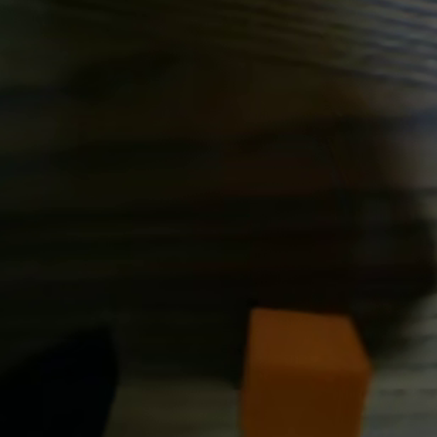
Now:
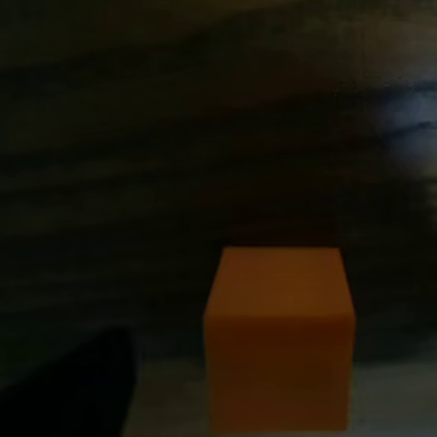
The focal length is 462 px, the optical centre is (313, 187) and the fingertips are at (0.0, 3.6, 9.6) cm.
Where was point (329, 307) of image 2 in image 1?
[348, 363]
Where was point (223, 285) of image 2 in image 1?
[259, 337]
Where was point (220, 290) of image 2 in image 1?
[257, 341]
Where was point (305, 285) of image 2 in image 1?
[327, 343]
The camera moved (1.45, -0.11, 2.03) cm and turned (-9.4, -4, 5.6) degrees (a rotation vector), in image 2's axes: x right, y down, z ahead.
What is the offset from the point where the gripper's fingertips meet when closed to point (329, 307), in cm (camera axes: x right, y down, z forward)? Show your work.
Same point in image 1: (348, 363)
Lens distortion: small
Without the rotation = (348, 363) rotated by (9.4, 4, -5.6) degrees = (391, 276)
Parallax in x = 391 - 329 = 62 px
Pixels from centre = 391 - 313 = 78 px
Depth = (focal length * move right - pixels from centre * move ahead) / parallax = (462 * 1.45 - 78 * 2.03) / 62 = (669.9 - 158.34) / 62 = 511.56 / 62 = 8.3 cm
Right of the camera = (x - centre x) * depth / focal length = (329 - 313) * 8.3 / 462 = 0.3 cm
Down from the camera = (y - centre y) * depth / focal length = (307 - 187) * 8.3 / 462 = 2.2 cm
From the fingertips = (right, down, depth) - fingertips = (0.3, 2.2, 8.3) - (0.0, 3.6, 9.6) = (0.3, -1.4, -1.3) cm
Between the fingers? no
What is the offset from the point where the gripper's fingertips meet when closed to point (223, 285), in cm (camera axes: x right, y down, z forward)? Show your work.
Same point in image 1: (259, 337)
Lens distortion: small
Without the rotation = (259, 337) rotated by (9.4, 4, -5.6) degrees = (304, 259)
Parallax in x = 304 - 223 = 81 px
Pixels from centre = 304 - 313 = -9 px
Depth = (focal length * move right - pixels from centre * move ahead) / parallax = (462 * 1.45 - (-9) * 2.03) / 81 = (669.9 - (-18.27)) / 81 = 688.17 / 81 = 8.5 cm
Right of the camera = (x - centre x) * depth / focal length = (223 - 313) * 8.5 / 462 = -1.7 cm
Down from the camera = (y - centre y) * depth / focal length = (285 - 187) * 8.5 / 462 = 1.8 cm
From the fingertips = (right, down, depth) - fingertips = (-1.7, 1.8, 8.5) - (0.0, 3.6, 9.6) = (-1.7, -1.8, -1.1) cm
Between the fingers? no
